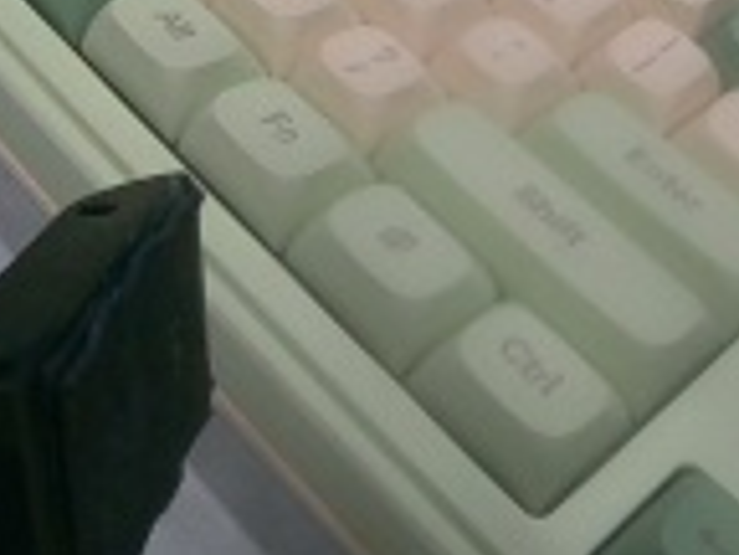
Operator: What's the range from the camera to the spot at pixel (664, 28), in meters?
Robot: About 0.171 meters.
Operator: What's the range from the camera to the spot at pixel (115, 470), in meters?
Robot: About 0.080 meters.
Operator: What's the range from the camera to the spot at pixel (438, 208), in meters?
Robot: About 0.149 meters.
